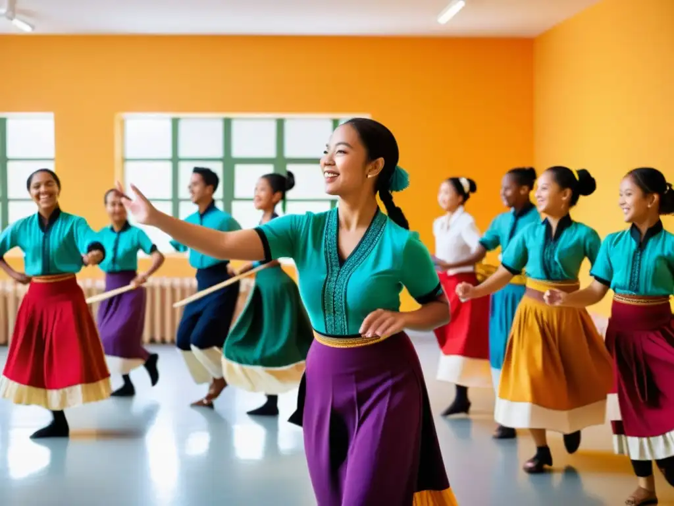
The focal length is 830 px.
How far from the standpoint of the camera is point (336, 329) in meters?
2.12

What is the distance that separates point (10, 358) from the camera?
4305mm

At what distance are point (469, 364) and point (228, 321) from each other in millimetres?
1519

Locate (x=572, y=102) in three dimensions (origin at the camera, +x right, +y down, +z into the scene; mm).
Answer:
(2106, -1346, 7457)

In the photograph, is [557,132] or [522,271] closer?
[522,271]

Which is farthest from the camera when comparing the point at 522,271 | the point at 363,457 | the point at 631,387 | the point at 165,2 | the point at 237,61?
the point at 237,61

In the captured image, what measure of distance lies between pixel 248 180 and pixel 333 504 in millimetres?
6659

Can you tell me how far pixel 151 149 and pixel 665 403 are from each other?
6348 mm

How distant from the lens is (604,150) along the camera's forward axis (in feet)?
22.1

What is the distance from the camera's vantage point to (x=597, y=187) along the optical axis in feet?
22.2

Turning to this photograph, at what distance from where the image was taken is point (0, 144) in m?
8.54

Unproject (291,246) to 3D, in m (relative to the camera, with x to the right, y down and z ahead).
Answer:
(-0.12, -0.02, 2.15)

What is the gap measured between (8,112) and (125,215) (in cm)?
342

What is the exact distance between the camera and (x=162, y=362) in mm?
7000

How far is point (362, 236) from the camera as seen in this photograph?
6.97 feet

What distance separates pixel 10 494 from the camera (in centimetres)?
351

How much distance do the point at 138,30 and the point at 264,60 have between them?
48.8 inches

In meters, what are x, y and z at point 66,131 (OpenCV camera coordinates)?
(-2.66, -1.19, 8.17)

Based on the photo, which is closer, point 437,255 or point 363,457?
point 363,457

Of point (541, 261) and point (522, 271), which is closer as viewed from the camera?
point (541, 261)

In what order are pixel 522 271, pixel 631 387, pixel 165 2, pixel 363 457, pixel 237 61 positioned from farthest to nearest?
1. pixel 237 61
2. pixel 165 2
3. pixel 522 271
4. pixel 631 387
5. pixel 363 457

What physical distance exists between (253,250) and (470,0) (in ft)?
17.3

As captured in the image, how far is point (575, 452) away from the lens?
4258 millimetres
